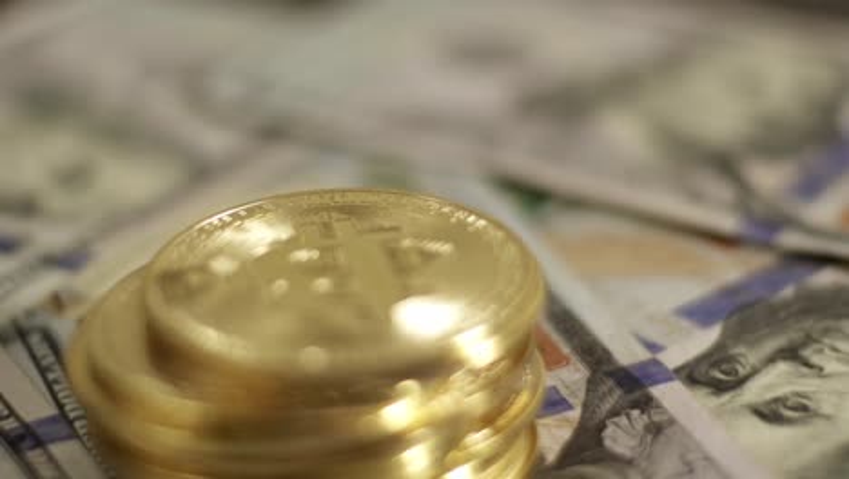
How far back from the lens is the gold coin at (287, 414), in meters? That's 0.150 m.
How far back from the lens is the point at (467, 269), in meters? That's 0.164 m.
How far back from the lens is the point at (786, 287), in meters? That's 0.223 m.
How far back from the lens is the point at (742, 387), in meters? That's 0.195 m.
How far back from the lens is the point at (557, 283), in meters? That's 0.224 m.
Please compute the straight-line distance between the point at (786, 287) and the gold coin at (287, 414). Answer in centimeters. Roughly 9.5 cm in a straight line.
